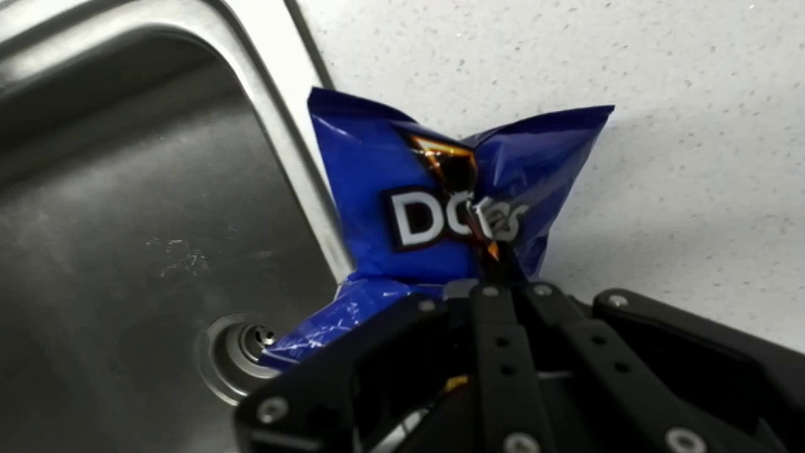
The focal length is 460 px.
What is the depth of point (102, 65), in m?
0.296
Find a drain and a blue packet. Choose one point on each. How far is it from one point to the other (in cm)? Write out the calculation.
Drain: pixel (230, 343), depth ≈ 50.6 cm
Blue packet: pixel (409, 175), depth ≈ 15.5 cm
Offset across the image ≈ 24.6 cm
Depth offset = 50.6 − 15.5 = 35.1 cm
Distance = √(offset across the image² + depth offset²) = √(24.6² + 35.1²) = 42.9 cm
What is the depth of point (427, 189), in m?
0.156
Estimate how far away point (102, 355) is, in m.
0.497
